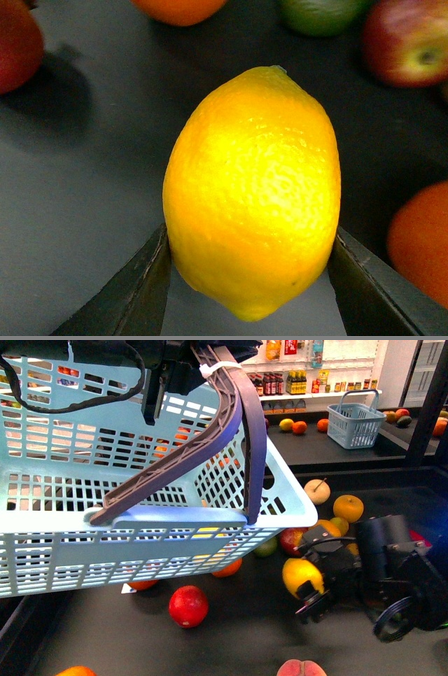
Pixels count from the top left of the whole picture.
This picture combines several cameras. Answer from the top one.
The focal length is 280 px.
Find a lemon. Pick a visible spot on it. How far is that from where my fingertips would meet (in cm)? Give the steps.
Where the fingertips would meet: at (245, 234), depth: about 10.0 cm
Lemon: at (253, 183), depth: about 7.3 cm
Forward = object depth - fingertip depth = 7.3 - 10.0 = -2.7 cm
Right of the fingertips: about 0.0 cm
Down from the fingertips: about -1.9 cm
Distance = sqrt(forward^2 + right^2 + down^2) = sqrt((-2.7)^2 + 0.0^2 + (-1.9)^2) = 3.3 cm
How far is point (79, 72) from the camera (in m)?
0.242
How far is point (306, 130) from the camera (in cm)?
8.1
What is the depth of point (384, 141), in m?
0.237
